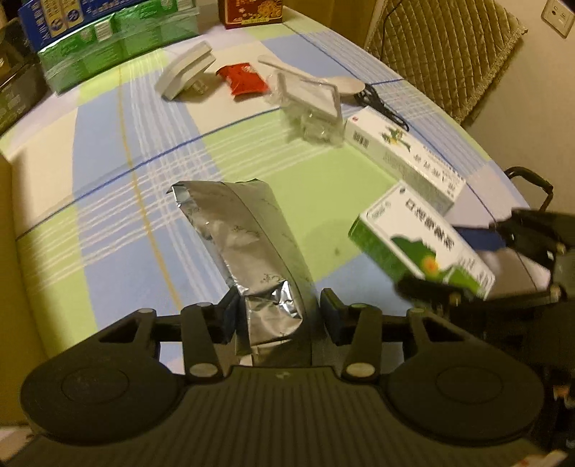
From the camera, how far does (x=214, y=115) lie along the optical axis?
261 millimetres

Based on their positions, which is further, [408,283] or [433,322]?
[408,283]

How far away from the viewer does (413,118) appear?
28.7cm

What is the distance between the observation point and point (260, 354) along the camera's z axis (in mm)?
107

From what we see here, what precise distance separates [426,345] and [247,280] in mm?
80

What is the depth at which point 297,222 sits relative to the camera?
210 millimetres

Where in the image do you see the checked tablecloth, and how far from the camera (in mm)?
(108,151), 234 mm

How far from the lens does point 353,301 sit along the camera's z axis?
182mm

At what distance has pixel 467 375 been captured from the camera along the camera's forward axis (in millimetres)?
48

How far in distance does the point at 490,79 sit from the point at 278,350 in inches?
30.49

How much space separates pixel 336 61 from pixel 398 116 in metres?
0.133

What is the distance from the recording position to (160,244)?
0.193 meters

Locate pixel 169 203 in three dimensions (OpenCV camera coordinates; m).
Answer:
(-0.094, -0.021, 0.211)

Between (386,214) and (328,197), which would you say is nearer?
(386,214)

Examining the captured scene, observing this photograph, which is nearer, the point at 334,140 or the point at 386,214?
the point at 386,214

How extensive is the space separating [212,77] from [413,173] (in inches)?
10.26

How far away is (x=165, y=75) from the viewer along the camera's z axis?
227mm

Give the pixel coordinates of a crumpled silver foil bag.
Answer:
(248, 237)

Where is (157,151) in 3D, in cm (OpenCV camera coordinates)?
(-12.2, -7.6, 23.6)
